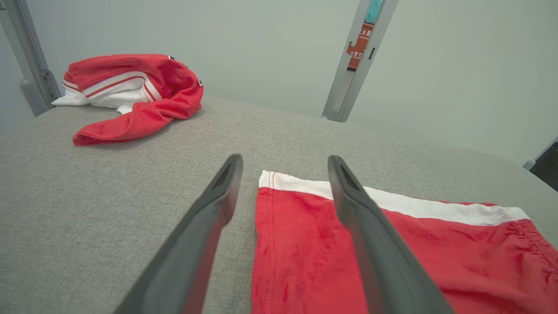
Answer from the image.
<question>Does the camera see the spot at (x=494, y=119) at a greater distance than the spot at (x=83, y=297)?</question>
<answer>Yes.</answer>
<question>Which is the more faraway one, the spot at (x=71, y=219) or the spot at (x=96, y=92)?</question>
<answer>That's the spot at (x=96, y=92).</answer>
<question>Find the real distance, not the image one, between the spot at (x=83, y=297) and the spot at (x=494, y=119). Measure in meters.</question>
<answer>Roughly 1.193 meters in a straight line.</answer>
